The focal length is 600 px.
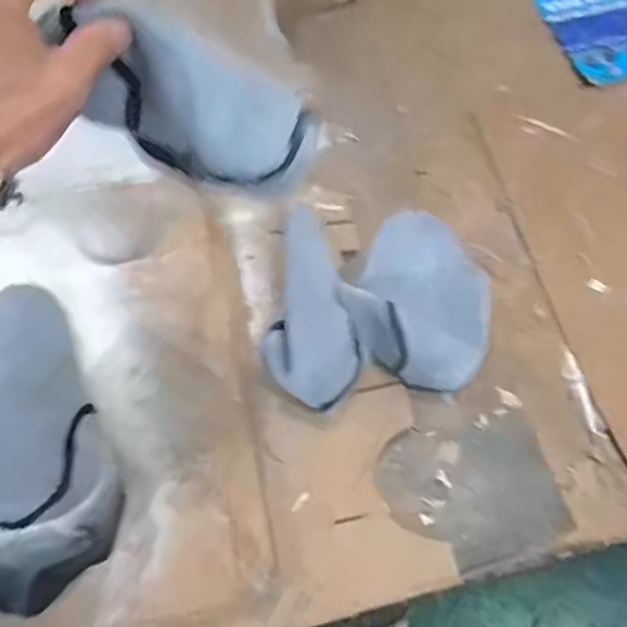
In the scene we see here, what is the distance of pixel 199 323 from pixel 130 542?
0.854 feet

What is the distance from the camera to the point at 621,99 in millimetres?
1020

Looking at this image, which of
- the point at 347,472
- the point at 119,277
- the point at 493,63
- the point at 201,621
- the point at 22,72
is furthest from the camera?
the point at 493,63

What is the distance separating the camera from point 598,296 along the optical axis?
0.834 meters

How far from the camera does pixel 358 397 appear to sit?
0.716 metres

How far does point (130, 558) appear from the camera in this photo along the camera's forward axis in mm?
633

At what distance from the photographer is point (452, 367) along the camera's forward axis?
0.767 m

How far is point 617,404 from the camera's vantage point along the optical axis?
31.42 inches

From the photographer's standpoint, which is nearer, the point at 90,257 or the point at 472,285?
the point at 90,257

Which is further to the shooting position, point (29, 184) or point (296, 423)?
point (29, 184)

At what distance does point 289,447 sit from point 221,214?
0.327 m

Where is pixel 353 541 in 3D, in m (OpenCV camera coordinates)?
(0.044, 0.251, 0.663)

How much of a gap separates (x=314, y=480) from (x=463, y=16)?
2.821 ft

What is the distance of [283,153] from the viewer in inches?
16.19

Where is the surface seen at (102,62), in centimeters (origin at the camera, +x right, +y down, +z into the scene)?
(-11.7, -14.0, 33.5)

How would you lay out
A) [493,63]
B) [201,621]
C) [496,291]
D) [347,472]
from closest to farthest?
1. [201,621]
2. [347,472]
3. [496,291]
4. [493,63]

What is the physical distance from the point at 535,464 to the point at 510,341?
0.166 metres

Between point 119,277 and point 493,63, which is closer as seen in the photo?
point 119,277

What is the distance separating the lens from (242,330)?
2.463ft

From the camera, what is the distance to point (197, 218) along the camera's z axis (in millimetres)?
797

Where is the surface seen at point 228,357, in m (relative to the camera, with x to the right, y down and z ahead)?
(-0.104, 0.053, 0.732)

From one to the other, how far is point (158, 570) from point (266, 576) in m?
0.113

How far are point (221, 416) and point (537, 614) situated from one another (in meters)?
0.983
